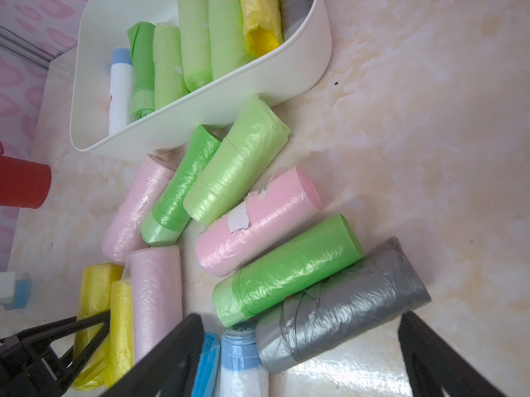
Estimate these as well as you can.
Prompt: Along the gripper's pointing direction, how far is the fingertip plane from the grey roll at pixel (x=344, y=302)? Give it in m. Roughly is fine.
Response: I'd say 0.06m.

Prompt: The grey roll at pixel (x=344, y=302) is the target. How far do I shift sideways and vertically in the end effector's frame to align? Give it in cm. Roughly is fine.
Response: The gripper should go 4cm right and 6cm down.

